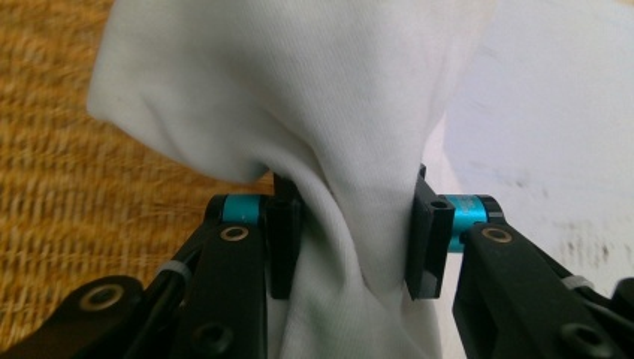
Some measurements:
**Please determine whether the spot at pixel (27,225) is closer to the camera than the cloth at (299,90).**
no

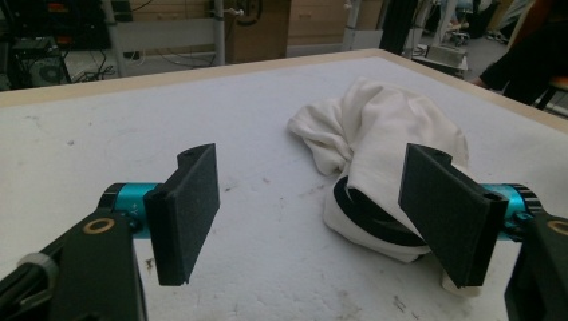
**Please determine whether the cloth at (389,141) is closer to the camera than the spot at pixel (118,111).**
yes

